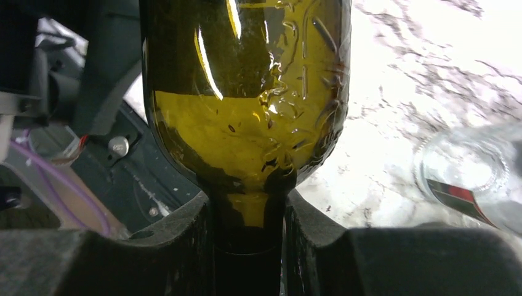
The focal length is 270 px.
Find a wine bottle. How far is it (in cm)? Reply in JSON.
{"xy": [247, 58], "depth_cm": 7.1}
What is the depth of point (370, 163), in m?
0.327
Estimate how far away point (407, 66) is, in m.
0.319
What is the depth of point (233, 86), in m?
0.073
